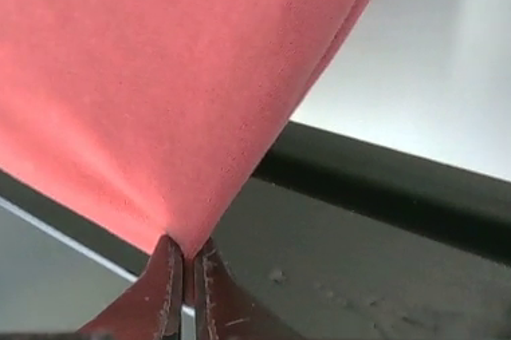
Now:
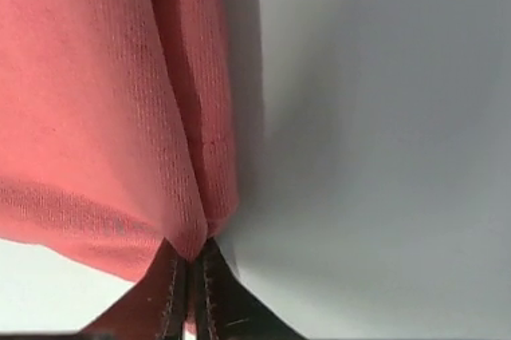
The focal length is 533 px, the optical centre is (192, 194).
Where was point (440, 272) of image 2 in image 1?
out of view
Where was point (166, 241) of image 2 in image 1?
moved
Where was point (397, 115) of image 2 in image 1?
out of view
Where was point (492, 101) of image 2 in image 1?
out of view
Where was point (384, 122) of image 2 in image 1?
out of view
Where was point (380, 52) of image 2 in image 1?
out of view
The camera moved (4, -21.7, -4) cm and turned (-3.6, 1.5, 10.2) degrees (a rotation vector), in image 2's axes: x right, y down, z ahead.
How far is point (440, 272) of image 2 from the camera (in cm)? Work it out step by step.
Match in image 1: out of view, so can't triangulate
Estimated depth ~ 12.2 cm
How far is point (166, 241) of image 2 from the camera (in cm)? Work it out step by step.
Match in image 1: it moved, so can't triangulate
Estimated depth ~ 14.2 cm
